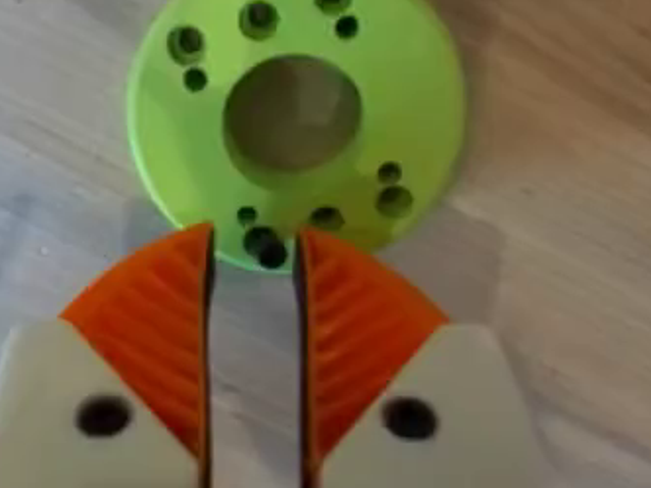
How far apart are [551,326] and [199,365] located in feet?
0.445

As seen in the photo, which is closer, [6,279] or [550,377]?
[6,279]

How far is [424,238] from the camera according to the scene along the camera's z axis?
231 mm

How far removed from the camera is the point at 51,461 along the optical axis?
0.412 feet

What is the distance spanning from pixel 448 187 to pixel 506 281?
3.9 centimetres

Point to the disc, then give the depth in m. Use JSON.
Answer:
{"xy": [293, 91], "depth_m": 0.206}

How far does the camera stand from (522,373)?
0.833ft

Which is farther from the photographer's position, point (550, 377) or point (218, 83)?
point (550, 377)

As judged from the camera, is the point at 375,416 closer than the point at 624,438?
Yes

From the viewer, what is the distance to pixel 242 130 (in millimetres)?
208

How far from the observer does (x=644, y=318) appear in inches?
9.77

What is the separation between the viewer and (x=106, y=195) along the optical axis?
21.8 cm

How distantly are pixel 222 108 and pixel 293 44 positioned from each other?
0.99 inches

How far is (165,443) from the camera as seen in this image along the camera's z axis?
0.435 ft

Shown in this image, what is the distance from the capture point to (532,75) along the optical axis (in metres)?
0.213

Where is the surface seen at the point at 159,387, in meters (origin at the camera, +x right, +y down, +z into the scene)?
(-0.035, 0.030, 0.148)

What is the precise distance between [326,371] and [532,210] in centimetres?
10.4

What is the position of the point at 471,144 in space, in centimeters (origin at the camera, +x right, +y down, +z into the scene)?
(4.3, -3.0, 22.0)
